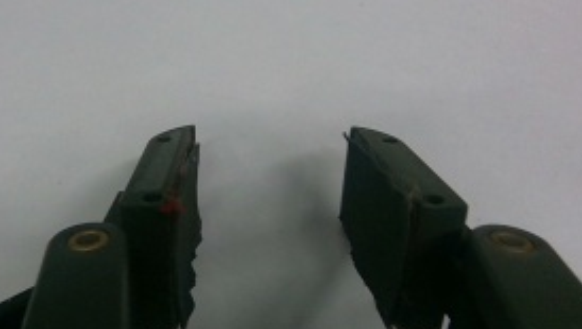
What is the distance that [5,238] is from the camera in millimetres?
104

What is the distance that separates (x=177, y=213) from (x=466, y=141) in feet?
0.25

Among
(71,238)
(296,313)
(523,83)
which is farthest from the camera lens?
(523,83)

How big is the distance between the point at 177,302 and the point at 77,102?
0.06 metres

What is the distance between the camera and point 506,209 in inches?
4.31

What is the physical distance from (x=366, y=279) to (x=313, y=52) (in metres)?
0.07

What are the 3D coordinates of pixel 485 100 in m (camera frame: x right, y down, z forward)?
(0.050, -0.017, 0.127)

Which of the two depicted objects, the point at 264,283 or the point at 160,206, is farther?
the point at 264,283

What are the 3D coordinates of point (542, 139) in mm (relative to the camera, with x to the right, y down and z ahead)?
(61, -6, 122)

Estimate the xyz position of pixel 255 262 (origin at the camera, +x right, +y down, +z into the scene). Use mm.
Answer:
(-8, 21, 98)

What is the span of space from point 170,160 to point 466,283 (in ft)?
0.17

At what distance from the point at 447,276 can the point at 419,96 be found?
2.37 inches

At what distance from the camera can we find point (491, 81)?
0.13 m

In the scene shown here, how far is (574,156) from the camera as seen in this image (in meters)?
0.12

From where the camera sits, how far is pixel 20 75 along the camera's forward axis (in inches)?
4.71

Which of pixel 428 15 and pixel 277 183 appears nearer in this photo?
pixel 277 183

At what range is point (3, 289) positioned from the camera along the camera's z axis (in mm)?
94

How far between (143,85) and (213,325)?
0.06 metres

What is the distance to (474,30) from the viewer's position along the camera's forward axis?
0.471ft

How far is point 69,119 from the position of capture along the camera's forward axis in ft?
0.34

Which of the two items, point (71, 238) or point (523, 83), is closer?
point (71, 238)

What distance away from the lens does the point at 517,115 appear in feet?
0.41

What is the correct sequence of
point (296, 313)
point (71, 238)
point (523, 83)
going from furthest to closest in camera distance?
point (523, 83) → point (296, 313) → point (71, 238)
